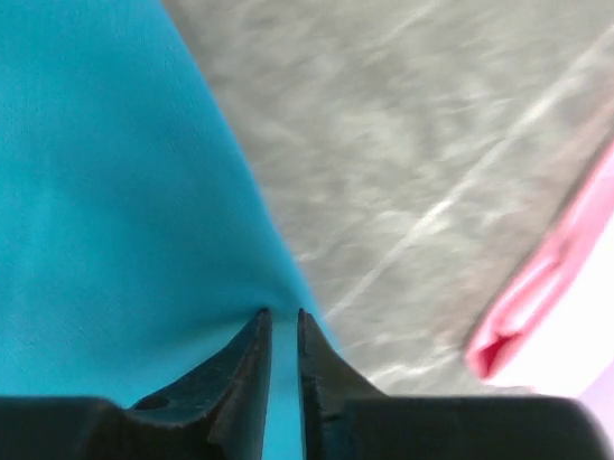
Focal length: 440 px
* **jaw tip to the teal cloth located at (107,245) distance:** 0.062m
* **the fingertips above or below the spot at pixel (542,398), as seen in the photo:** above
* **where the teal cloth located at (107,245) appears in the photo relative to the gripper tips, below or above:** above
